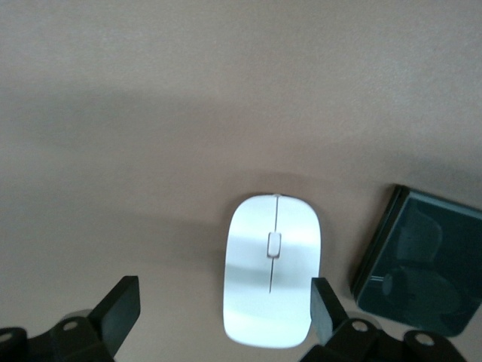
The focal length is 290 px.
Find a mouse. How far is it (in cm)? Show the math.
Pixel: (273, 246)
Opposite edges: (225, 266), (318, 275)
Size in pixels = √((318 - 225)² + (275 - 266)²) = 93 px
Actual size ≈ 5.5 cm
Depth = focal length × actual size / size in pixels = 290 × 5.5 / 93 = 17.2 cm
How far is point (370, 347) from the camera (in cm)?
9.5
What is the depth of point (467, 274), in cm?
17.4
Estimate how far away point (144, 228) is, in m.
0.20
